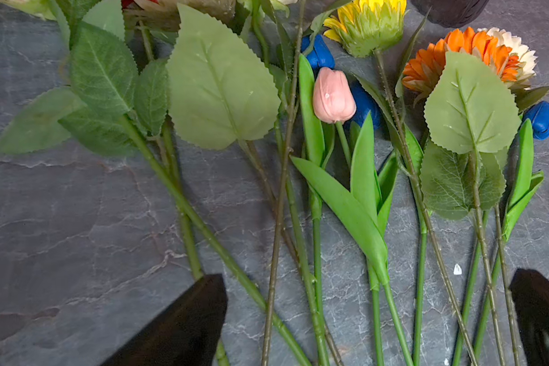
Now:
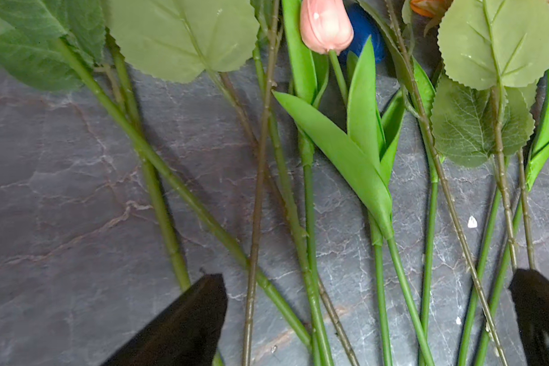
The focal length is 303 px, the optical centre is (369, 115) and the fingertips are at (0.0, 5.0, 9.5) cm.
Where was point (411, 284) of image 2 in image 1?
[404, 326]
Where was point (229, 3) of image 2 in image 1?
[259, 87]
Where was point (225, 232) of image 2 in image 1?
[246, 277]
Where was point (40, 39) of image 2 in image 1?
[107, 115]
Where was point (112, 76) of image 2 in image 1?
[160, 143]
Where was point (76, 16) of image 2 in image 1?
[141, 99]
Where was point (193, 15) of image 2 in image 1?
[231, 97]
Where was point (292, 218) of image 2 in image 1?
[303, 265]
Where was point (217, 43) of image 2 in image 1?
[248, 118]
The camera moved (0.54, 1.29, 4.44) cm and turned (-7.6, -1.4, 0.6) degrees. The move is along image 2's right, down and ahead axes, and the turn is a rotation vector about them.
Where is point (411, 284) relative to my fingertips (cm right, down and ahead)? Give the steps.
In image 1: (404, 326)
Lens distortion: small, but non-square pixels can throw off triangulation
Depth ≈ 20.5 cm
Right of the camera ≈ 2.8 cm
Down from the camera ≈ 10.7 cm
From the fingertips = (right, down, depth) - fingertips = (2.8, 10.7, 20.5) - (0.0, 5.0, 9.5) = (2.8, 5.7, 11.0) cm
Would the fingertips close on that exact spot? no
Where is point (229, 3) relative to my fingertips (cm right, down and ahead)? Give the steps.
In image 1: (259, 87)
Lens distortion: small, but non-square pixels can throw off triangulation
Depth ≈ 17.8 cm
Right of the camera ≈ -8.2 cm
Down from the camera ≈ -6.2 cm
From the fingertips = (right, down, depth) - fingertips = (-8.2, -6.2, 17.8) - (0.0, 5.0, 9.5) = (-8.2, -11.2, 8.3) cm
Would the fingertips close on that exact spot? no
